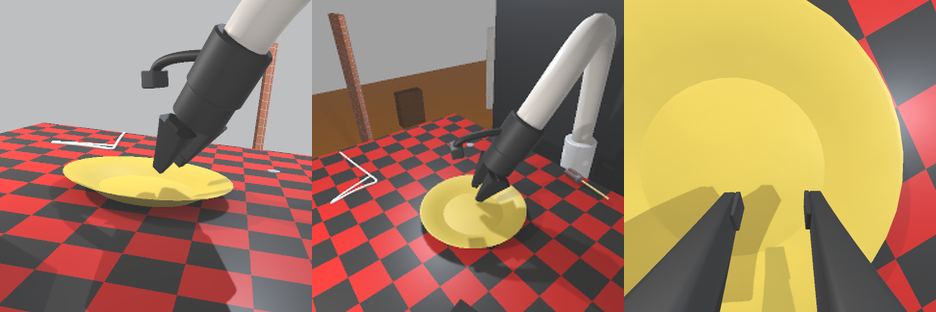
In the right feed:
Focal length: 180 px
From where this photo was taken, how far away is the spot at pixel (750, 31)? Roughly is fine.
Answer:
Roughly 11 cm.
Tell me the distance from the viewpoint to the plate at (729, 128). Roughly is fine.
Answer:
The plate at (729, 128) sits about 12 cm away.
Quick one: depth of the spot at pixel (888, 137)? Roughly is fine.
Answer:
The camera is 11 cm from the spot at pixel (888, 137).
